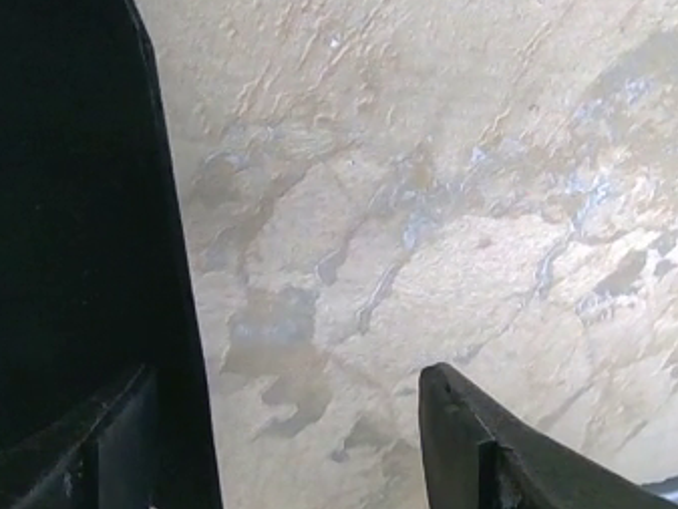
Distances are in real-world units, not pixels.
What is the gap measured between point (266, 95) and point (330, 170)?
2.6 centimetres

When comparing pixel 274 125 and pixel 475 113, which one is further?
pixel 475 113

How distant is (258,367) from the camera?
0.206 metres

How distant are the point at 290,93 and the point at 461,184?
0.059 metres

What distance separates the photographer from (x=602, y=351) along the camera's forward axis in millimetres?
276

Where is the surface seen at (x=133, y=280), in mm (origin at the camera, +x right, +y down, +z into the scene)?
(-46, 6, 177)

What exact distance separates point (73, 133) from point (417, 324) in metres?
0.113

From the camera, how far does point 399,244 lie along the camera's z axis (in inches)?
8.44

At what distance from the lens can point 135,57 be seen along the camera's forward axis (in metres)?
0.160

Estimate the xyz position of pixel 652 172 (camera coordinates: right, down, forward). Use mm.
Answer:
(98, -26, 253)

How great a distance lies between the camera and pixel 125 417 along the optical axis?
0.114 meters

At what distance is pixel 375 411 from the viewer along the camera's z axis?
234 mm

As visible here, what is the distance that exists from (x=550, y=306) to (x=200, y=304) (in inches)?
4.68

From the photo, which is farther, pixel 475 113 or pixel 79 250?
pixel 475 113

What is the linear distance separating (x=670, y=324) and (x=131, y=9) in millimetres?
222

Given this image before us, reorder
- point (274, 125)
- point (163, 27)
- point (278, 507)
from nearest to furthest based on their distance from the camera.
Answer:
point (163, 27), point (274, 125), point (278, 507)

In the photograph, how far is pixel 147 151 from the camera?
168 mm

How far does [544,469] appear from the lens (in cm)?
9.4

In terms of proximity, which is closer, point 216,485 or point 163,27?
point 163,27

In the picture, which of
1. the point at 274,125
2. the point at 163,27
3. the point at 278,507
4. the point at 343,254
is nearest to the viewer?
the point at 163,27

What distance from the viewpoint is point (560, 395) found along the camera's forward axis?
0.274 m

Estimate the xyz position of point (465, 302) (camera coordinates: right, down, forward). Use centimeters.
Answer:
(3.7, 1.4, 23.5)

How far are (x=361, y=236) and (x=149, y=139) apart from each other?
6.3 centimetres
